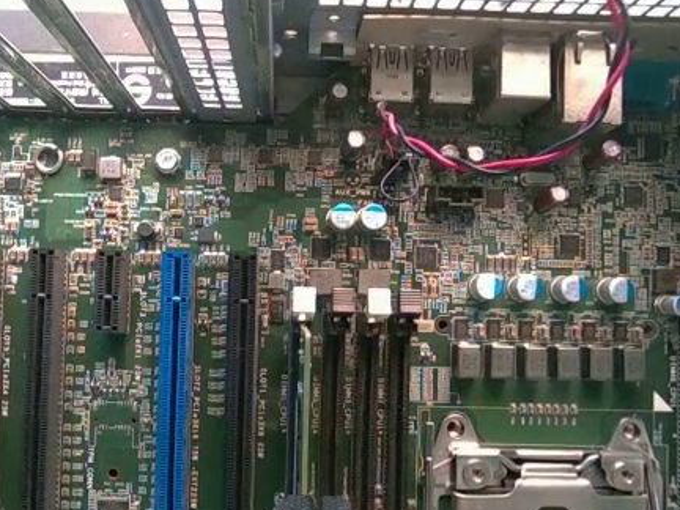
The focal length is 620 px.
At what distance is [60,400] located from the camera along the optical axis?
0.616ft

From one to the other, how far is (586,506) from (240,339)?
118mm

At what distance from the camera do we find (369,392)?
196 millimetres

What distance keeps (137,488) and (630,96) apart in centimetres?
20.2

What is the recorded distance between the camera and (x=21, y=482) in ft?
0.61

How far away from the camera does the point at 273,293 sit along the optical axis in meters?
0.20

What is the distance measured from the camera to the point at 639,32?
0.596 ft

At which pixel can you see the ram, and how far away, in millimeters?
[306,410], 189 millimeters

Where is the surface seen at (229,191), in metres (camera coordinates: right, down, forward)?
(-0.036, -0.021, 0.199)

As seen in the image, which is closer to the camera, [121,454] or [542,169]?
[121,454]

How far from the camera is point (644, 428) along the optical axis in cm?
20.5

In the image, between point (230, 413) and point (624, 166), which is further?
point (624, 166)

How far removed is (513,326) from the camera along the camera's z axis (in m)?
0.20

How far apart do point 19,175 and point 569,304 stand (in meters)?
0.18

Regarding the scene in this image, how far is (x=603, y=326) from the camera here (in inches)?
8.12

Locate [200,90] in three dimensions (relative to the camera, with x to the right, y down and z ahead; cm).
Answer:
(-3.9, -4.6, 17.1)

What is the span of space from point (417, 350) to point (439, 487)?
0.142 ft

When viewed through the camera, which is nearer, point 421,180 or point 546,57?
point 546,57
